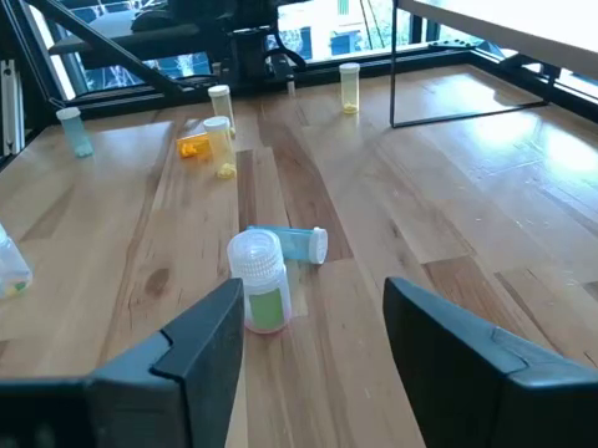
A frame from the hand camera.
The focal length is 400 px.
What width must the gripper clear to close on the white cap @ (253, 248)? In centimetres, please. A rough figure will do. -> Probably around 3 cm.
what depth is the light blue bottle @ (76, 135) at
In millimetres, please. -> 534 mm, roughly.
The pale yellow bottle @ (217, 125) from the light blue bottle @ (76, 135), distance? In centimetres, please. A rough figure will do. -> Roughly 24 cm in a straight line.
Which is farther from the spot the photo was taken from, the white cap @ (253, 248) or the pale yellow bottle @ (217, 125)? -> Looks like the pale yellow bottle.
